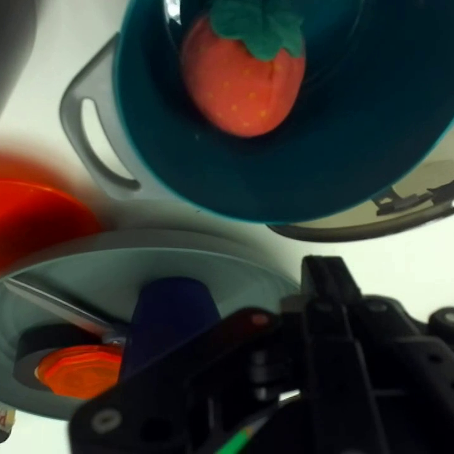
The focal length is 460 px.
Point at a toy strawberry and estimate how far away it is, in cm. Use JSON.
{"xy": [243, 58], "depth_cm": 16.7}
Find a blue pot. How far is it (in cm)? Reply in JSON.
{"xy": [402, 54], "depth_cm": 18.0}
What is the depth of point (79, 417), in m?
0.09
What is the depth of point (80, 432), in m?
0.08
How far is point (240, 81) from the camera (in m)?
0.17
